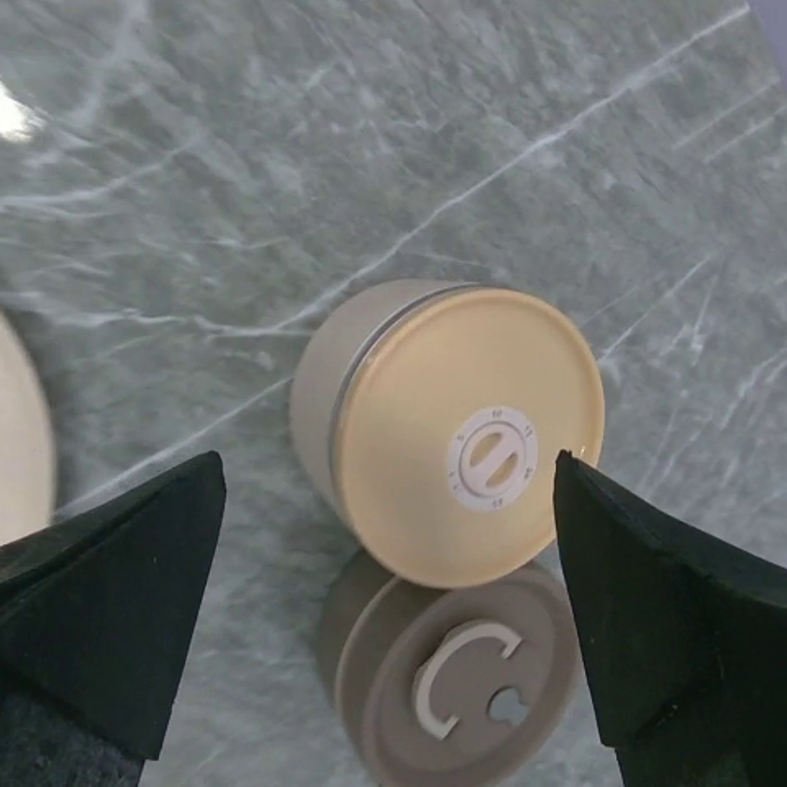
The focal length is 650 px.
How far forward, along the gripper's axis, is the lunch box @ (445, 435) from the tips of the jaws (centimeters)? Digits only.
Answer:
5.7
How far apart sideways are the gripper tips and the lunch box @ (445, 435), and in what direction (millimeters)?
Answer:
right: 19
